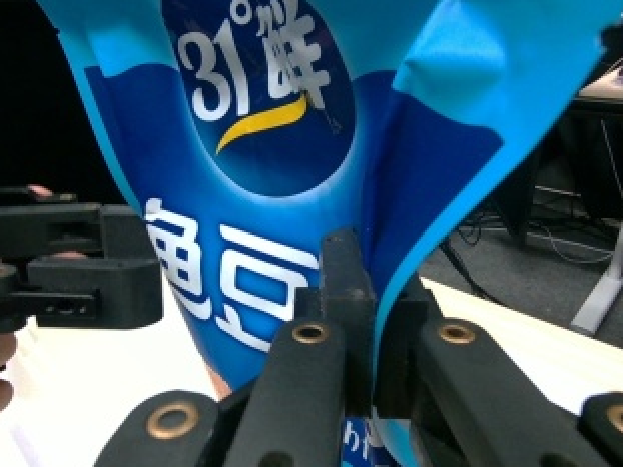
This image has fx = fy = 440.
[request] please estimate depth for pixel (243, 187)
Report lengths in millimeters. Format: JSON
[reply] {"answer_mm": 127}
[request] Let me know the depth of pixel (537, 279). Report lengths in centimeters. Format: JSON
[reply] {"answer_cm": 159.0}
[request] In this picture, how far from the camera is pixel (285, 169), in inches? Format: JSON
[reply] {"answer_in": 4.6}
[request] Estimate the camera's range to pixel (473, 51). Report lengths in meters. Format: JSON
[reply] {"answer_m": 0.065}
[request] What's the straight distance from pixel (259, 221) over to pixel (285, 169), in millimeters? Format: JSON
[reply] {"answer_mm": 19}
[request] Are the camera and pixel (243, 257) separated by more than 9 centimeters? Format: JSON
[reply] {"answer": true}
